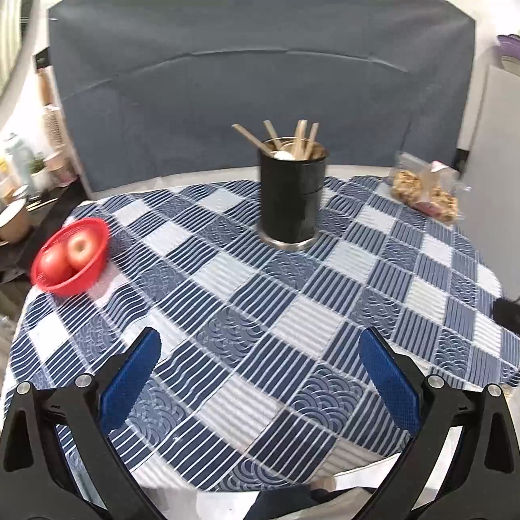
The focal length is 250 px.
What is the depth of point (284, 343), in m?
0.30
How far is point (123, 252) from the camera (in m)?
0.42
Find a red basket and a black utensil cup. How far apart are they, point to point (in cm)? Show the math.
Red basket: at (87, 277), depth ≈ 32.8 cm
Black utensil cup: at (291, 187), depth ≈ 33.1 cm
Offset in the image plane ≈ 34.7 cm
Depth offset = 33.1 - 32.8 = 0.3 cm
Total distance = √(offset in the image plane² + depth offset²) = √(34.7² + 0.3²) = 34.7 cm
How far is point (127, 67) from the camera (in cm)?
37.2
